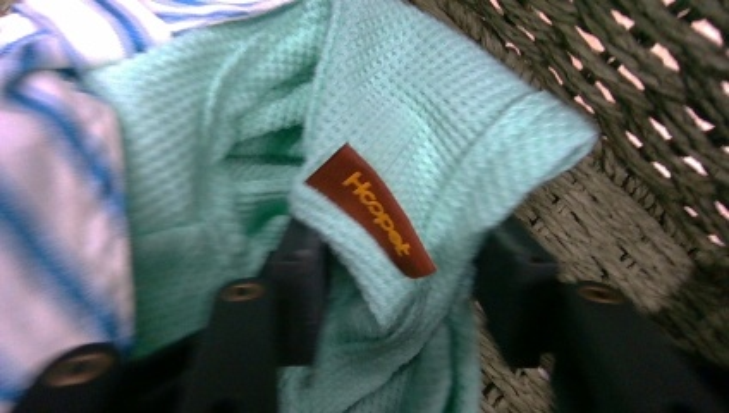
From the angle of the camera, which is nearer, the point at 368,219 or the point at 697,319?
the point at 368,219

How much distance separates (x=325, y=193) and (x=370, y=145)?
0.64 inches

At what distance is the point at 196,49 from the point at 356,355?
8.7 cm

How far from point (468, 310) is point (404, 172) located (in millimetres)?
41

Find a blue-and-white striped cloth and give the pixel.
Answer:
(52, 171)

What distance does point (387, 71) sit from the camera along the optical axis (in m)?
0.095

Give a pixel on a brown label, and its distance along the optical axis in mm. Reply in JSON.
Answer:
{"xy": [372, 212], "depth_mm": 90}

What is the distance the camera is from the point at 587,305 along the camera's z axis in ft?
0.216

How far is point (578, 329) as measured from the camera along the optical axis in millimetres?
62

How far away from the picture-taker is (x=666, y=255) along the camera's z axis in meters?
0.122

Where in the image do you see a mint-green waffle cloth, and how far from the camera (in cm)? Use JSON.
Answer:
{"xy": [411, 95], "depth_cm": 9.4}

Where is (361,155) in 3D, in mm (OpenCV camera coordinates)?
(-1, -13, 92)

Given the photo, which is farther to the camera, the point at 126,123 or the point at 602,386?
the point at 126,123

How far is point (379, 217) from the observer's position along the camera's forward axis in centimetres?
9.0

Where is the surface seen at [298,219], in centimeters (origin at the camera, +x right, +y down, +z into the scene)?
(-1.6, 0.3, 9.2)

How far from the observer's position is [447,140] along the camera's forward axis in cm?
9.1

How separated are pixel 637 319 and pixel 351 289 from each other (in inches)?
2.36

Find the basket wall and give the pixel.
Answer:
(654, 102)

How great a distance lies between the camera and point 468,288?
0.096m

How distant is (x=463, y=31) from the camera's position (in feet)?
0.420

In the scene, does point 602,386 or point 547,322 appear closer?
point 602,386
